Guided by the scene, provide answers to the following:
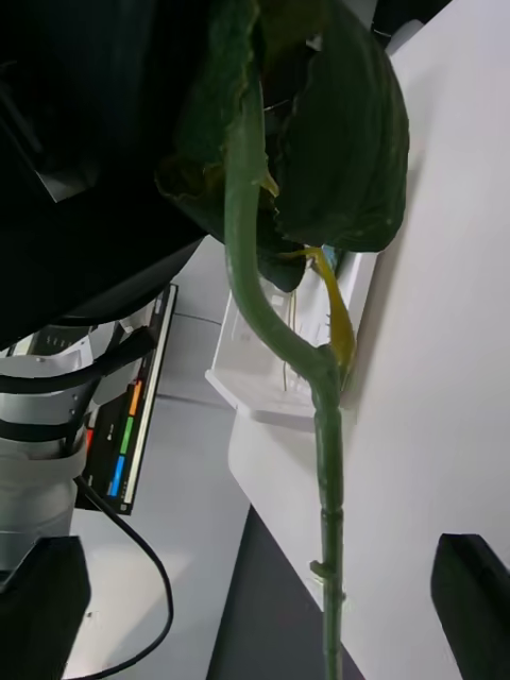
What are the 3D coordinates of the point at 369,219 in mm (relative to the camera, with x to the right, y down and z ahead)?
(21, -21, 73)

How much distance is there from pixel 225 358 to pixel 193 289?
1.521m

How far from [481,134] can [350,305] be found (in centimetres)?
20.6

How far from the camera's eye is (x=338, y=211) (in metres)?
0.070

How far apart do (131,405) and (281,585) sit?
1.124 m

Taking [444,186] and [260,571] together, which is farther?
[260,571]

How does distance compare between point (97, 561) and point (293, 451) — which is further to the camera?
point (97, 561)

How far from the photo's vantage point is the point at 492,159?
37.4cm

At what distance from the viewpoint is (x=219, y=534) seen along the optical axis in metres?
2.439

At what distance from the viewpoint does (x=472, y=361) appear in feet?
1.135

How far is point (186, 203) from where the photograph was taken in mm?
76

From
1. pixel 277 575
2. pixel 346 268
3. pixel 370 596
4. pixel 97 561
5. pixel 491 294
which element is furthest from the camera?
pixel 97 561

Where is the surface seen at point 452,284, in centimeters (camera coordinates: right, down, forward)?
(18.9, -5.3, 38.7)

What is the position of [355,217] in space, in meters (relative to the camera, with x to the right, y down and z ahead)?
(0.018, -0.021, 0.072)

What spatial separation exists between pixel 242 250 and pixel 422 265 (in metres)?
0.414

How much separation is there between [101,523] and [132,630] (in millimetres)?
716

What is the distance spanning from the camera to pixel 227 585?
98.73 inches

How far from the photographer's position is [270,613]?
2.025 metres

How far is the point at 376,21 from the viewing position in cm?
218.6

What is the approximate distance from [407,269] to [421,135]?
167 mm

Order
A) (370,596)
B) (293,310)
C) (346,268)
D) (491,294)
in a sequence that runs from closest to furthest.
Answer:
(491,294) < (370,596) < (346,268) < (293,310)

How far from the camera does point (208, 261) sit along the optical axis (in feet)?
7.148

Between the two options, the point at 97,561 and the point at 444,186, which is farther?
the point at 97,561
